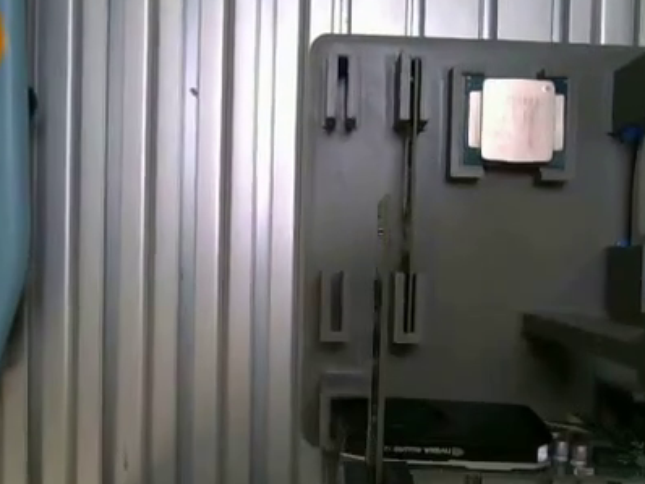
Q1. How far from the camera would you say the surface at (527, 185) is in centimeters? Round it. Use a full sentence.
A1. The distance from the camera to the surface at (527, 185) is 34 centimeters.

Q2. The grey holder plate seen at (456, 263) to the surface at (127, 376), how far in centimeters? Round it. Use a full sentence.
A2. Between the grey holder plate seen at (456, 263) and the surface at (127, 376), the distance is 19 centimeters.

Q3. How much distance separates the camera from the surface at (618, 57) in centimeters? Round it. Use a full sentence.
A3. The photo places the surface at (618, 57) at a depth of 35 centimeters.

Q4. If I'm looking through this camera, how far away is the grey holder plate seen at (456, 263) in centimeters? Round it. Use a full sentence.
A4. The camera sees the grey holder plate seen at (456, 263) at a depth of 34 centimeters.

Q5. How far from the camera would you say the surface at (54, 371) is in centimeters? Round it. Use a full sentence.
A5. The camera is separated from the surface at (54, 371) by 34 centimeters.

